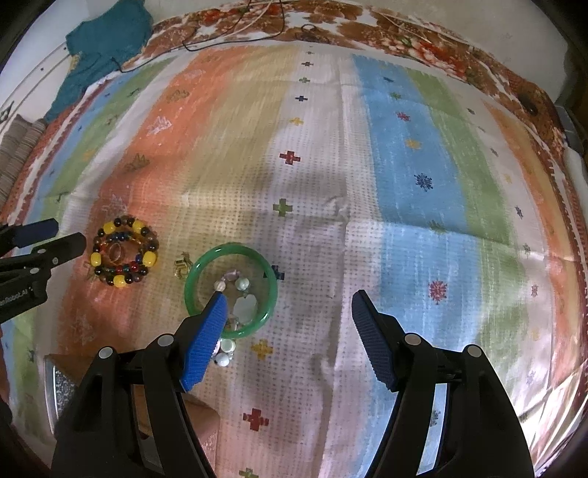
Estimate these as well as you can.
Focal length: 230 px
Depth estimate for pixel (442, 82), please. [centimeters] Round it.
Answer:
32cm
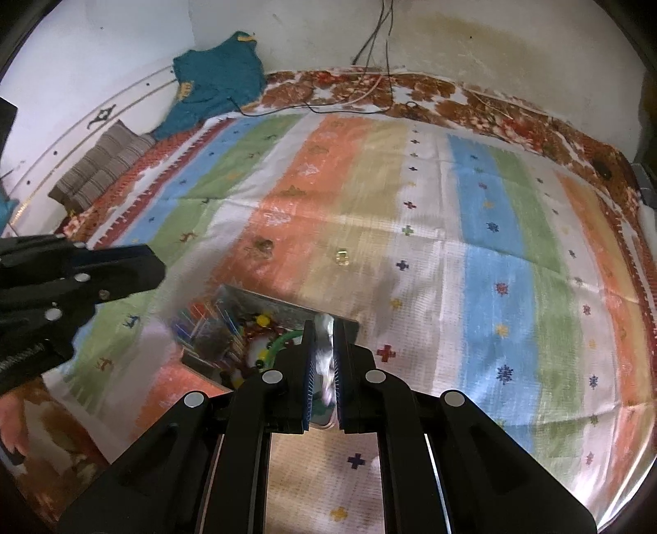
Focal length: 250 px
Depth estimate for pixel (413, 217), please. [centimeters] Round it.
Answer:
35cm
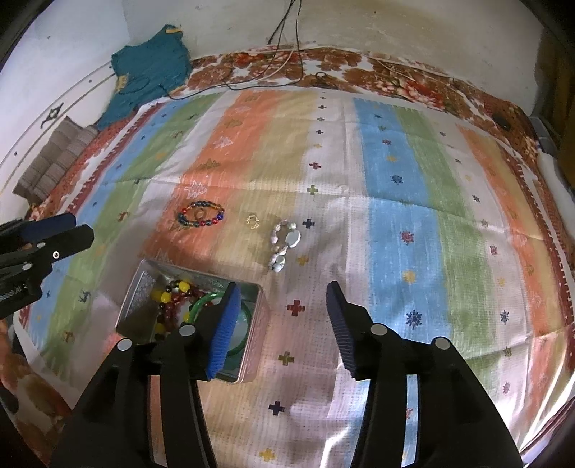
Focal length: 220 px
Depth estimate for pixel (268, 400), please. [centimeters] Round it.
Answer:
18cm
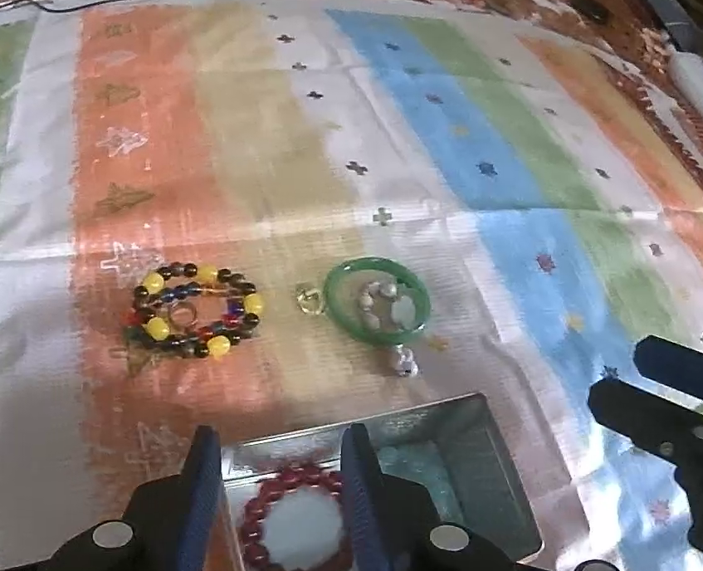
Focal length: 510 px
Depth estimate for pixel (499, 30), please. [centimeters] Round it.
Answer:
75cm
